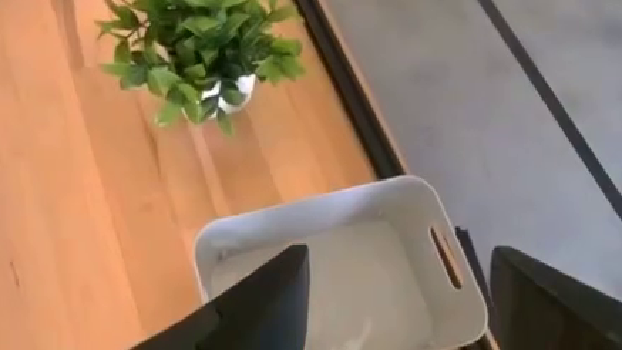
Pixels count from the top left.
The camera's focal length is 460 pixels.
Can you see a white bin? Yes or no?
Yes.
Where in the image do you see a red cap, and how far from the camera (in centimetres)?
Not in the image.
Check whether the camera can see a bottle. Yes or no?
No.
